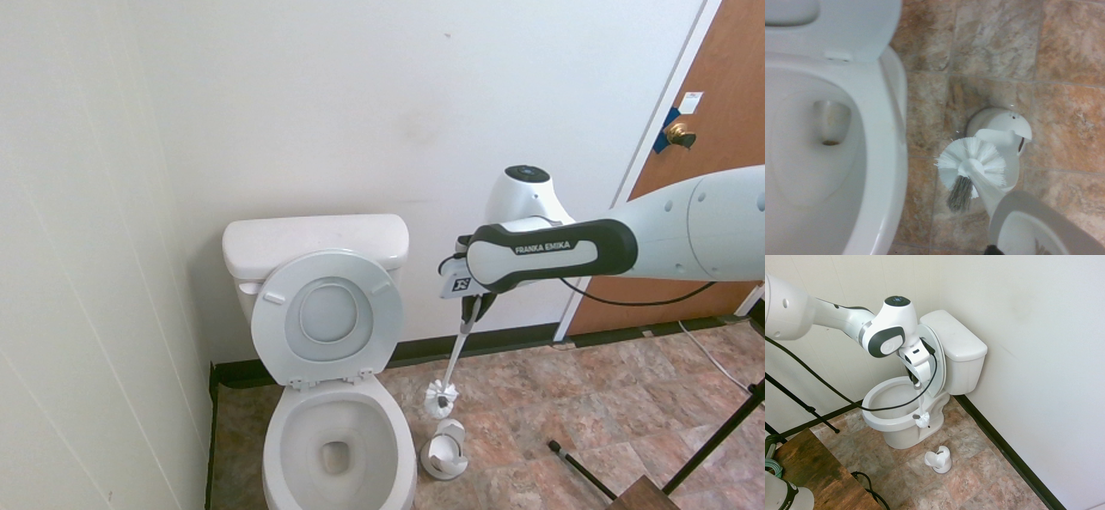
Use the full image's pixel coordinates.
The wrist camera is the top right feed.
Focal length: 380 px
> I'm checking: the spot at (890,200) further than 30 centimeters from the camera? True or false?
True
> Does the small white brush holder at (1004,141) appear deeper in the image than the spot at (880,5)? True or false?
True
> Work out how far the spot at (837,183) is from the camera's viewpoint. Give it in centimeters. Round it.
Around 69 centimeters
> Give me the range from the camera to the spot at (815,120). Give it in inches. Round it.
Around 30 inches
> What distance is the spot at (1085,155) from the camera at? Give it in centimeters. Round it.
Around 85 centimeters
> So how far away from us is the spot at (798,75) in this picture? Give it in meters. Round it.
Around 0.58 meters
